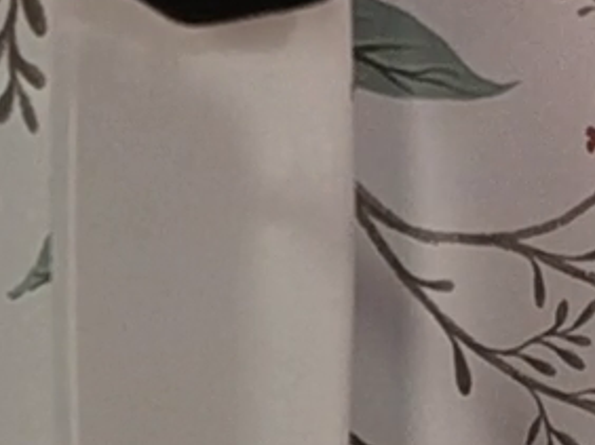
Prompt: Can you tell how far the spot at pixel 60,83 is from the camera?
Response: 0.067 m.

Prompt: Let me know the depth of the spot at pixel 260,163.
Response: 0.067 m.

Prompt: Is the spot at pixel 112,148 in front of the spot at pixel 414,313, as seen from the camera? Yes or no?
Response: Yes.

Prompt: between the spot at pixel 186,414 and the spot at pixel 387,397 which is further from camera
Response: The spot at pixel 387,397.

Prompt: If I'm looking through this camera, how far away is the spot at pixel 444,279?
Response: 0.096 m.

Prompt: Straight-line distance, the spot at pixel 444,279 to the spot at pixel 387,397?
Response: 0.018 m.

